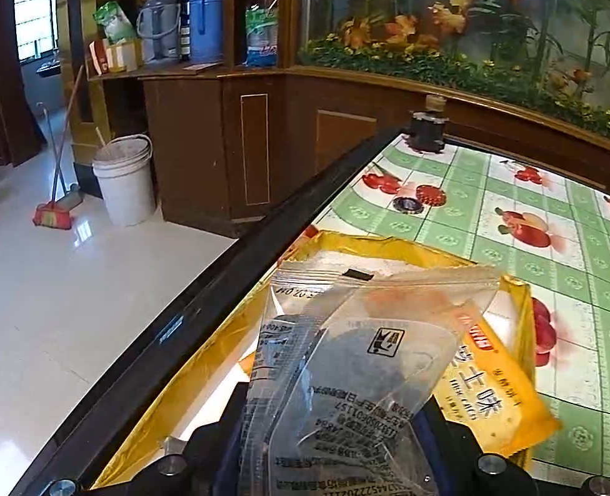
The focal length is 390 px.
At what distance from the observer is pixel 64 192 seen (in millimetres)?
2040

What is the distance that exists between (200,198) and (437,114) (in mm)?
1250

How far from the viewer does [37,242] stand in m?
1.716

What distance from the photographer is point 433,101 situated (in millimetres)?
569

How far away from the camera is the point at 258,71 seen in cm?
132.4

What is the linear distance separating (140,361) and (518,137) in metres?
1.273

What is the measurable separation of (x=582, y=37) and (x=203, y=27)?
1.388 meters

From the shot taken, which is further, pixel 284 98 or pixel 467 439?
pixel 284 98

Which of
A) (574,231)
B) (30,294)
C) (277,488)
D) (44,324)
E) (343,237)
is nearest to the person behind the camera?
(277,488)

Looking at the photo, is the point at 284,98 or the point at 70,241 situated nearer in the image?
the point at 284,98

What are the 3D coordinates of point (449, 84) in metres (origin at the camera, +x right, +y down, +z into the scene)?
(0.476, -0.571, 1.168)

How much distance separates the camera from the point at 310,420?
80 mm

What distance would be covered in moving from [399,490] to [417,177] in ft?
1.579

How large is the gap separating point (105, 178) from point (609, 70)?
6.953ft

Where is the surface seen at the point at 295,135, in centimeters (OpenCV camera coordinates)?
(-4.2, -44.2, 147.2)

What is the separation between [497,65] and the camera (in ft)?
3.580

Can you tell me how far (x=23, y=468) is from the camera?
0.775m

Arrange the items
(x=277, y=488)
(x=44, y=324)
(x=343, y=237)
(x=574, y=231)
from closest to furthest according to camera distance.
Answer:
1. (x=277, y=488)
2. (x=343, y=237)
3. (x=574, y=231)
4. (x=44, y=324)

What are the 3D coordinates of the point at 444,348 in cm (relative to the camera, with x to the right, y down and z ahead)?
(3.6, 2.6, 9.4)

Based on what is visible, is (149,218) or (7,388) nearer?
(7,388)

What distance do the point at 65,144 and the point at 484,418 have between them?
281.1cm

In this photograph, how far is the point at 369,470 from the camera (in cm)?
7.5

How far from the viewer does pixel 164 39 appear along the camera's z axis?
1.347 metres
